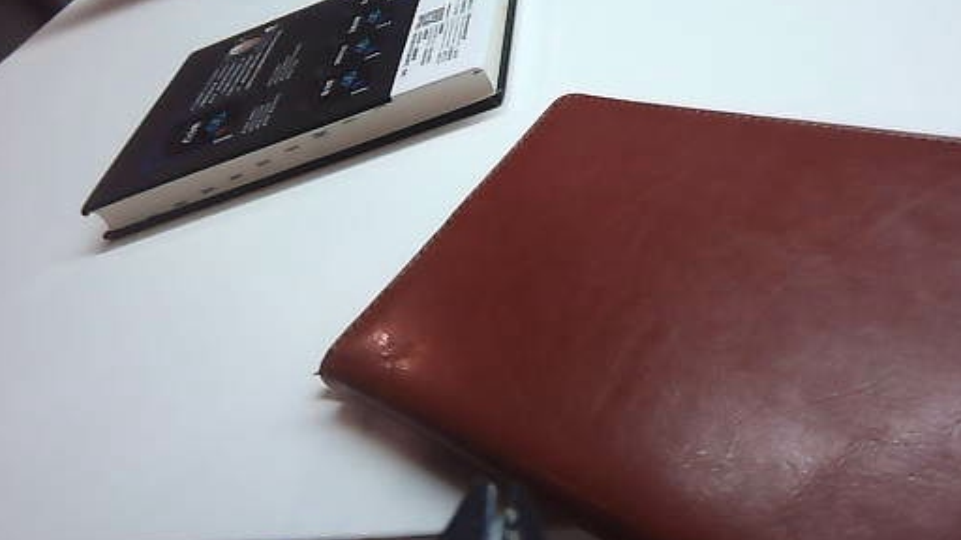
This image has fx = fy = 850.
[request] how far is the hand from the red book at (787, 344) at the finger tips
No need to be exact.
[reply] The fingertips are 0.14 m from the red book at (787, 344).
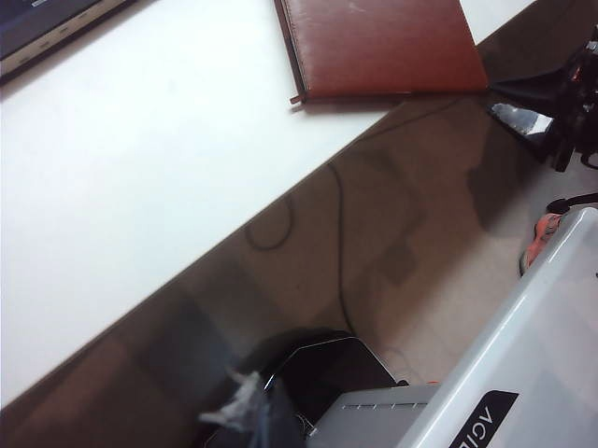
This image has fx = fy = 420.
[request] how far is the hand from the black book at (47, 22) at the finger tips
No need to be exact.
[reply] The fingertips are 0.34 m from the black book at (47, 22).
